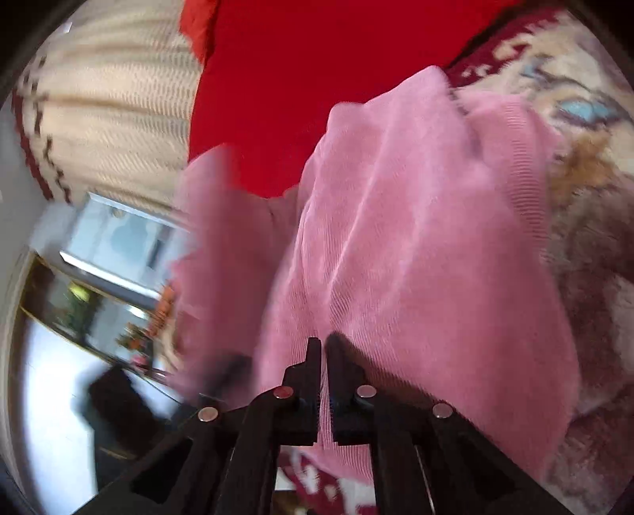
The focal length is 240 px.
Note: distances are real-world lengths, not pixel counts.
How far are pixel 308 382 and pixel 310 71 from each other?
1.495 feet

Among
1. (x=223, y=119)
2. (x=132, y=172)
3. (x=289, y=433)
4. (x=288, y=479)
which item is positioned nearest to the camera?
(x=289, y=433)

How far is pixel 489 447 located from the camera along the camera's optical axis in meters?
0.044

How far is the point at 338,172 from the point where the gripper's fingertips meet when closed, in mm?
111

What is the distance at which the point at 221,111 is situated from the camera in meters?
0.491

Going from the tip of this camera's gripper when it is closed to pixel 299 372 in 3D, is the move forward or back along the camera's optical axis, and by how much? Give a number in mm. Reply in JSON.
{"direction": "back", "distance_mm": 36}

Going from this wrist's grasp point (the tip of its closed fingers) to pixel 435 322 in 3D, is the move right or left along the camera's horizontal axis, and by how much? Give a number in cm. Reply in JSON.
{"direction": "right", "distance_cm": 4.2}

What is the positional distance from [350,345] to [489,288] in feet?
0.224

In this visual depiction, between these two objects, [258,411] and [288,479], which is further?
[288,479]

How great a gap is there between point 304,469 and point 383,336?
0.164m

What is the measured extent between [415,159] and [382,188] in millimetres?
24

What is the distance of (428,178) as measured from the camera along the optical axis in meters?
0.098

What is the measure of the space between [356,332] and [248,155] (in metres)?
0.583

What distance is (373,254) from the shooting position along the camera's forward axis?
11.6cm

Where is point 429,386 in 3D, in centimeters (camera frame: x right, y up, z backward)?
(4.1, -4.1, -8.0)

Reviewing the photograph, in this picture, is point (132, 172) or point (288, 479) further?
point (132, 172)

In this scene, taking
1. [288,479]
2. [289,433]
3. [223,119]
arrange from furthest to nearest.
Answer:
[223,119] → [288,479] → [289,433]

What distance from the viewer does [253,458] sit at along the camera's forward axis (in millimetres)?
49

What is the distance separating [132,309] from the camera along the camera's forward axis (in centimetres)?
135.4

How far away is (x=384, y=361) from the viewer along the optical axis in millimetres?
98

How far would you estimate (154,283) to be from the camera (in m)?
1.174

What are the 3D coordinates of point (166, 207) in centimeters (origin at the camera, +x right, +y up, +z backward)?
(-95.2, 44.1, -123.3)

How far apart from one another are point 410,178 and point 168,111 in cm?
109.7

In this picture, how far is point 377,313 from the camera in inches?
4.12

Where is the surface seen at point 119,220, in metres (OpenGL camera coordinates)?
(-1.258, 0.366, -1.100)

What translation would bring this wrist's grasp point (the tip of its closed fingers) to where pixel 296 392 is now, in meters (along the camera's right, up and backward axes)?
(-0.010, -0.004, 0.049)

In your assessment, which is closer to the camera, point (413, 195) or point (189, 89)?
point (413, 195)
